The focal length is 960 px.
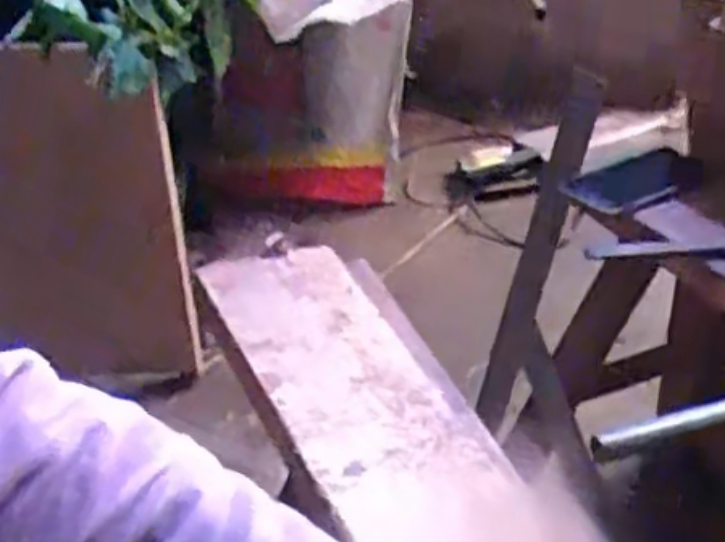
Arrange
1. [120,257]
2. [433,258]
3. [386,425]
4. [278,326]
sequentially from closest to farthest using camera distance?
[386,425]
[278,326]
[120,257]
[433,258]

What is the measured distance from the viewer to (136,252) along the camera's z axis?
3.765ft

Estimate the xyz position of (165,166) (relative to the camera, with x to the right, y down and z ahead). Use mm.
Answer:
(-221, -116, 1104)

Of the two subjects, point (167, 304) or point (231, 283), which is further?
point (167, 304)

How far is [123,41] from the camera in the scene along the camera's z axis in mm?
1063

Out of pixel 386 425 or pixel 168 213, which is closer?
pixel 386 425

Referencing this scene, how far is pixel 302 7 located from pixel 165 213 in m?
0.377

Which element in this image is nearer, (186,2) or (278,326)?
(278,326)

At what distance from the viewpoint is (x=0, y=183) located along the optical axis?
3.799 ft

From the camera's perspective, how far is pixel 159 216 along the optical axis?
3.702 feet

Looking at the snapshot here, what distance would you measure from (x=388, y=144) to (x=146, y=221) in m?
0.703

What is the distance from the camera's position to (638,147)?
3.520 ft

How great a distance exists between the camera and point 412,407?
608 millimetres

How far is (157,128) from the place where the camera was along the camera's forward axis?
1.094 m

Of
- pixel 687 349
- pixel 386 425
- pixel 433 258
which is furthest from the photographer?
pixel 433 258

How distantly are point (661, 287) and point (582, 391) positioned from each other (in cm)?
17.6

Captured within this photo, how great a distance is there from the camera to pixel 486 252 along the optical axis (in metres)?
1.776

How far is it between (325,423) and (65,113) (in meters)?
0.666

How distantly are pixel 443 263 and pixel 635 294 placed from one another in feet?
2.621

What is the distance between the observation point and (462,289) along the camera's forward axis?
1826 millimetres

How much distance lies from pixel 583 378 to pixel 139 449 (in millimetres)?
863

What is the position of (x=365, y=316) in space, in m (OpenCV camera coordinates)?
(0.003, 0.034, 0.694)

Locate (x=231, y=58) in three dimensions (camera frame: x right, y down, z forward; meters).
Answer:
(-0.166, -0.271, 1.258)
